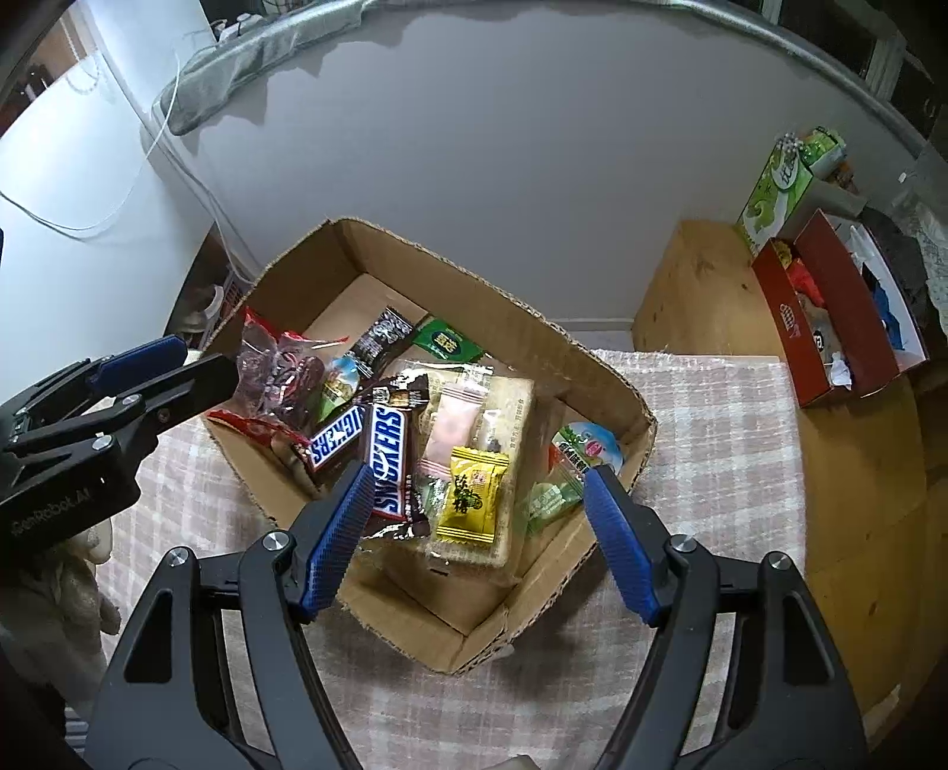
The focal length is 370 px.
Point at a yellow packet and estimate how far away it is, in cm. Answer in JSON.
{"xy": [468, 517], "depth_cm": 16.6}
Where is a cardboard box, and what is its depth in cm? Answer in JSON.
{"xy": [350, 268], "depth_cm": 27.8}
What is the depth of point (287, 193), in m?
0.56
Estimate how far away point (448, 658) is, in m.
0.14
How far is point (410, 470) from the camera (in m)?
0.17
